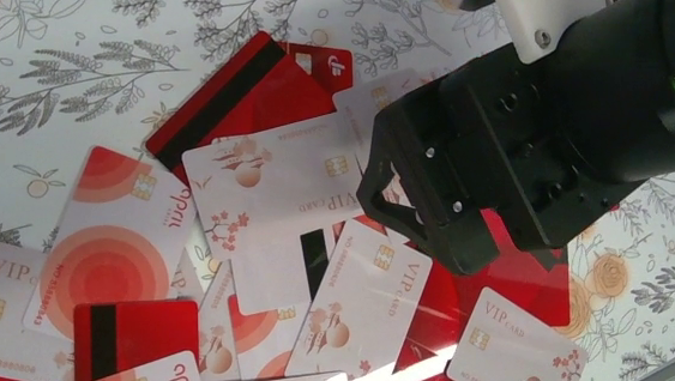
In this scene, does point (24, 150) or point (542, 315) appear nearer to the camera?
point (24, 150)

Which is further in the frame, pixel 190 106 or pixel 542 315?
pixel 542 315

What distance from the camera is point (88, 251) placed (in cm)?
21.7

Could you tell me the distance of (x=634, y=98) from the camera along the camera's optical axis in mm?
155

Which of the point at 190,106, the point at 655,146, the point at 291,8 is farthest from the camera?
the point at 291,8

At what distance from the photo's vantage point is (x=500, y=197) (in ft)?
0.585

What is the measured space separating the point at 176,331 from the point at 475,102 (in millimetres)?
157

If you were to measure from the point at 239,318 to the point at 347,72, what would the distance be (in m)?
0.139

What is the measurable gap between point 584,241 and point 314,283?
177mm

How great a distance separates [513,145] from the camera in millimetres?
174

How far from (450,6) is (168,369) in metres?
0.252

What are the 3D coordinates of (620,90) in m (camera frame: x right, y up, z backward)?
(0.079, 0.028, -0.158)

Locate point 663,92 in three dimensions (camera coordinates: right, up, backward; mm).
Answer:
(85, 25, -149)

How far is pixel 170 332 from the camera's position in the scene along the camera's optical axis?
0.225 m

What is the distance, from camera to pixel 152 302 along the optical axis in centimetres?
22.4

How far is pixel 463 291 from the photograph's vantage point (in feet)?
0.949

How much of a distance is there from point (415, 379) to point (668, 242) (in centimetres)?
20.3

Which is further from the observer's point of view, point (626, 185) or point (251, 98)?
point (251, 98)

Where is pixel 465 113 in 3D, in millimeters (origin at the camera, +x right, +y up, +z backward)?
(41, 25, -175)

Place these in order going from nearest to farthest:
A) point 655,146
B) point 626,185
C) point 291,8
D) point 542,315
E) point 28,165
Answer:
1. point 655,146
2. point 626,185
3. point 28,165
4. point 291,8
5. point 542,315

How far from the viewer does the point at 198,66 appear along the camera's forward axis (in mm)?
252

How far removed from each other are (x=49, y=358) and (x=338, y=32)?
8.43 inches

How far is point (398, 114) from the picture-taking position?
18.6cm
